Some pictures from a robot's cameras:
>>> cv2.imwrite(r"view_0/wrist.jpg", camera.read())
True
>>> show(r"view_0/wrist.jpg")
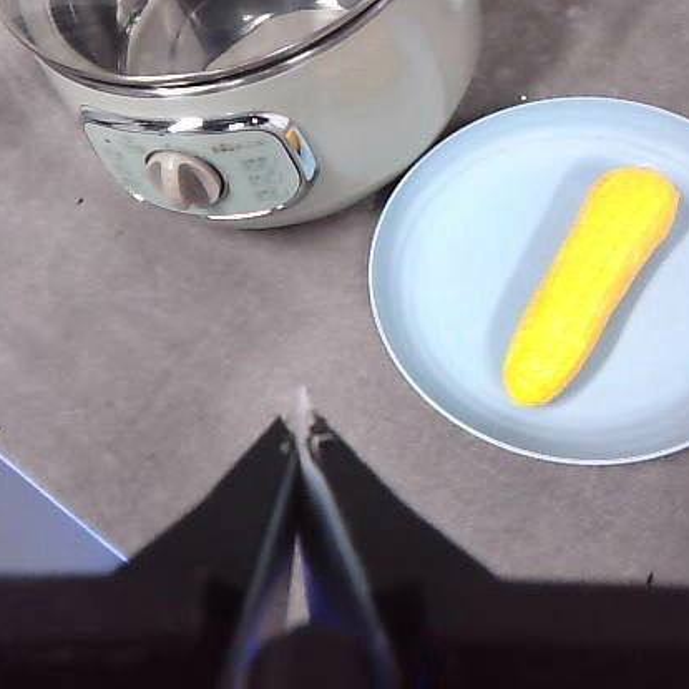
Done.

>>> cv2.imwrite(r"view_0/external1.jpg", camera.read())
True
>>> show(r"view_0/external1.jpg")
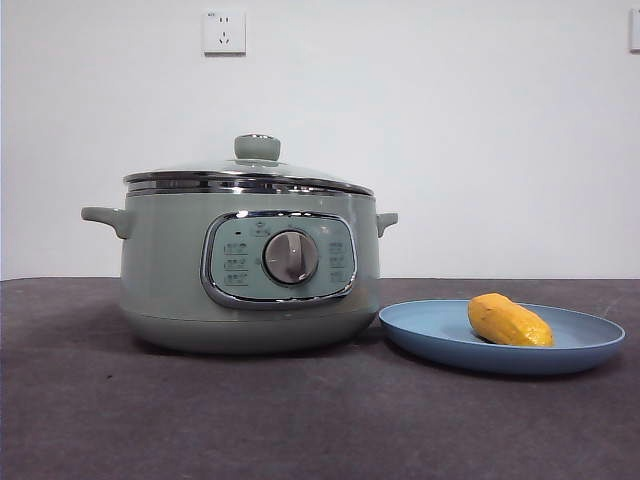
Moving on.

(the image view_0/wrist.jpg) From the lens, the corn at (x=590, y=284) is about 0.34 meters away.
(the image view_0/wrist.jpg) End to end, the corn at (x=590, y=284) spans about 0.13 meters.
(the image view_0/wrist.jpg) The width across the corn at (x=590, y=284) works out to 0.03 meters.
